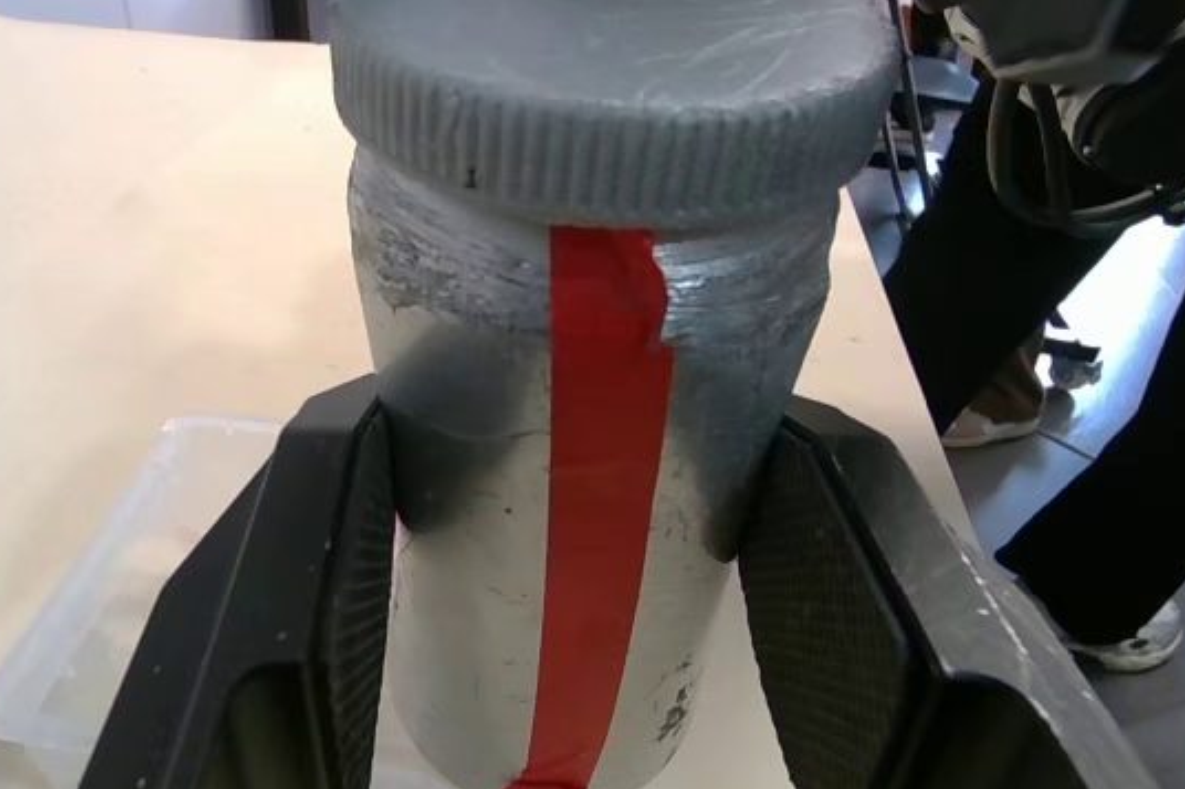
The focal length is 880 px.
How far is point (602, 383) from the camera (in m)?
0.068
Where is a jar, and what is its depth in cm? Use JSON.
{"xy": [571, 549], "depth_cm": 7.9}
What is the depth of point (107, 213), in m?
0.458
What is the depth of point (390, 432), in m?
0.085
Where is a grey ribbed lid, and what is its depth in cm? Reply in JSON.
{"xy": [611, 51], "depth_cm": 6.4}
